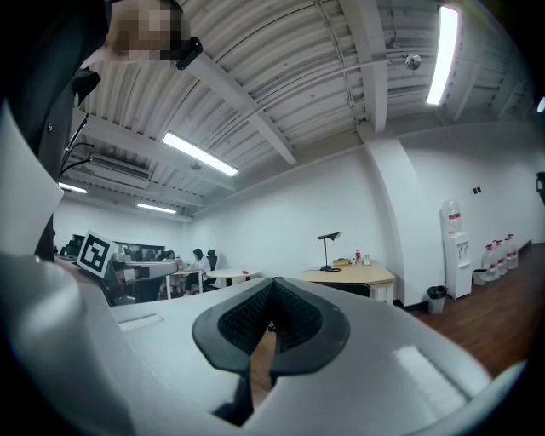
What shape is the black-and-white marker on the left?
Square
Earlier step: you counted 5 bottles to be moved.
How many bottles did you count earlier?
5 bottles
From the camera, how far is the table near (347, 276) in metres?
1.12
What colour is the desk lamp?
The desk lamp is black.
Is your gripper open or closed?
Partly open
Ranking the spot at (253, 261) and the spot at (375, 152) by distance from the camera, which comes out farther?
spot at (253, 261)
